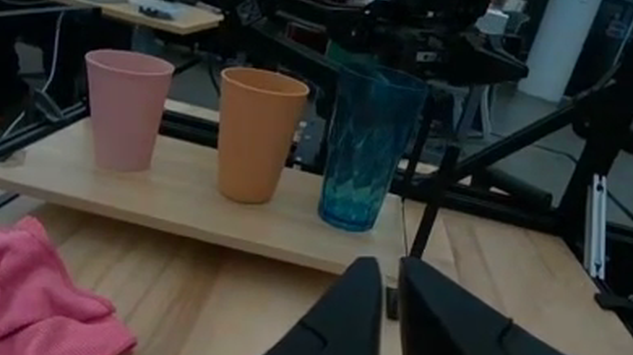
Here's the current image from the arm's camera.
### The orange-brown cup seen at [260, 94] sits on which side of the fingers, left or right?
Left

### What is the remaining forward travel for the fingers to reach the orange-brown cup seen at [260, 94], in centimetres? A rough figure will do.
Approximately 38 centimetres

